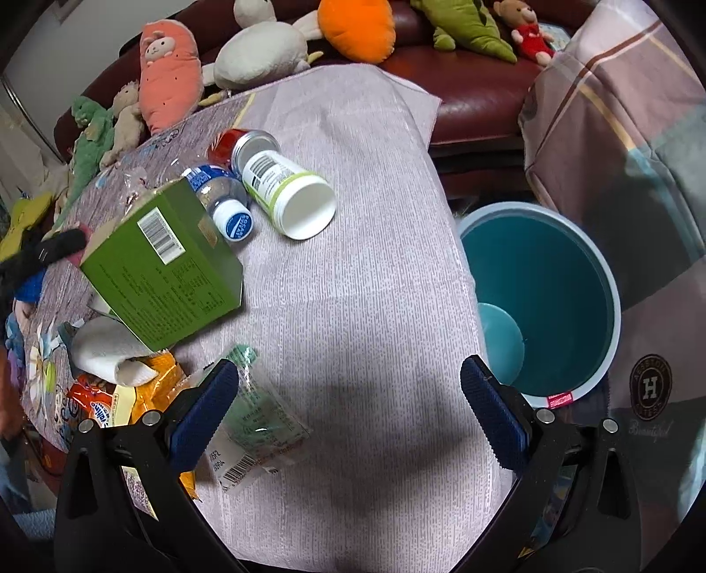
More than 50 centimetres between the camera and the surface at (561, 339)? No
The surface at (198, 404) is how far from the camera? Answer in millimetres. 72 millimetres
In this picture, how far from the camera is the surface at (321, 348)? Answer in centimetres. 17.6 centimetres
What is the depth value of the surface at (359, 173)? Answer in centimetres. 24.4 centimetres
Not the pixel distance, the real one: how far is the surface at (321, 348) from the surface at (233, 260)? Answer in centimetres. 9.5 centimetres
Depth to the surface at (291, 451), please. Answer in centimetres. 14.7 centimetres
